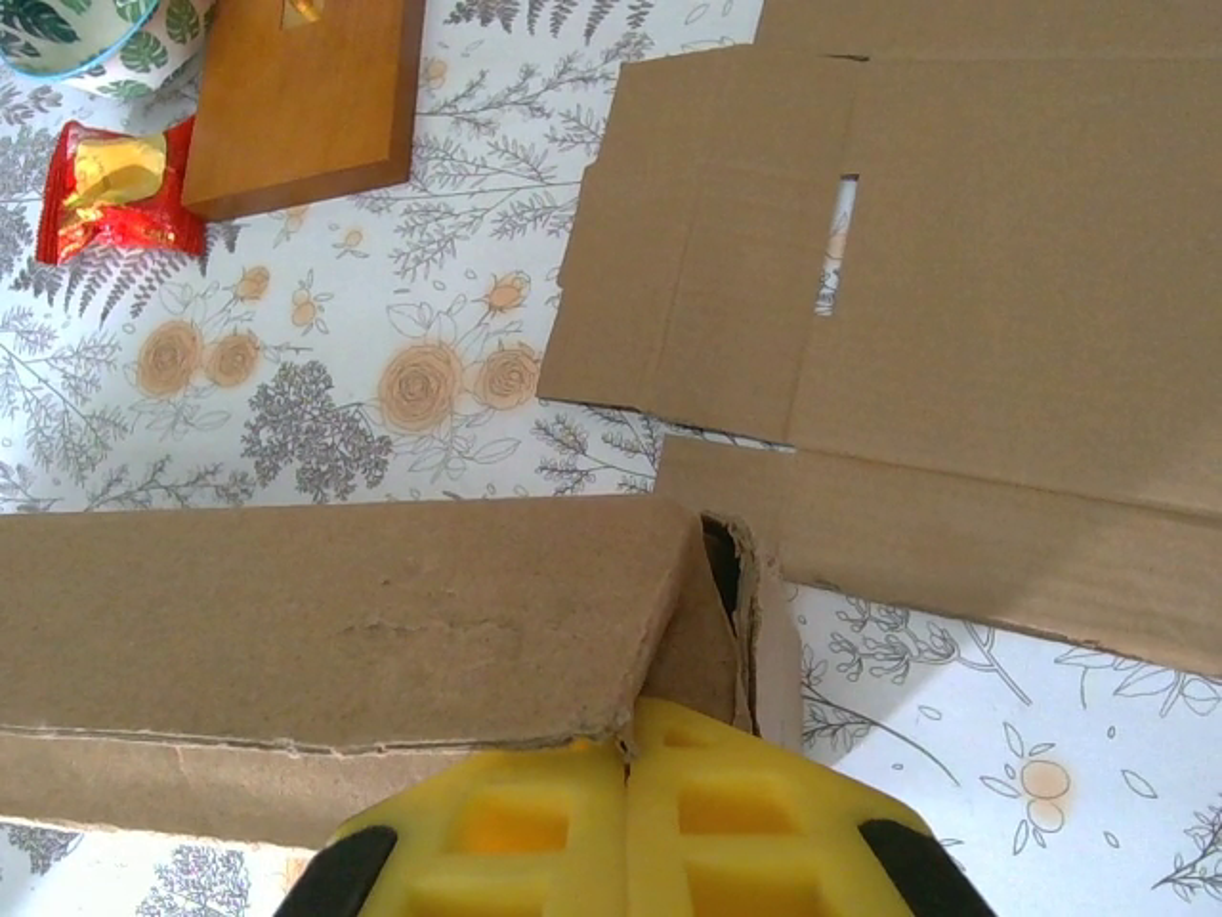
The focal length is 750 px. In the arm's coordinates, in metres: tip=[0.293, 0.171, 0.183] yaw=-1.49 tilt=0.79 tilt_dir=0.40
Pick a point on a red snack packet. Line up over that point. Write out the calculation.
Red snack packet: pixel (111, 191)
Where the gripper would land: (774, 706)
Error right in the image ≈ -0.311 m
Error up in the image ≈ 0.251 m
Image right, in the arm's axes = (cos(yaw), sin(yaw)) = (cos(-1.49), sin(-1.49)) = (0.081, -0.997)
Image up, in the arm's axes = (-sin(yaw), cos(yaw)) = (0.997, 0.081)
Move = error right * image right + error up * image up = -0.311 * (0.081, -0.997) + 0.251 * (0.997, 0.081) = (0.225, 0.330) m
Target = tip + move = (0.293, 0.171) + (0.225, 0.330) = (0.518, 0.501) m
Distance to move = sqrt(0.225^2 + 0.330^2) = 0.399 m
Lined up already (within 0.02 m)? 0.399 >= 0.02, so no
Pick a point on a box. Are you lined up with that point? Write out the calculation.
Box: pixel (226, 673)
Where the gripper would land: (774, 706)
Error right in the image ≈ -0.049 m
Error up in the image ≈ 0.008 m
Image right, in the arm's axes = (cos(yaw), sin(yaw)) = (cos(-1.49), sin(-1.49)) = (0.081, -0.997)
Image up, in the arm's axes = (-sin(yaw), cos(yaw)) = (0.997, 0.081)
Move = error right * image right + error up * image up = -0.049 * (0.081, -0.997) + 0.008 * (0.997, 0.081) = (0.004, 0.050) m
Target = tip + move = (0.293, 0.171) + (0.004, 0.050) = (0.297, 0.221) m
Distance to move = sqrt(0.004^2 + 0.050^2) = 0.050 m
Lined up (within 0.02 m)? 0.050 >= 0.02, so no
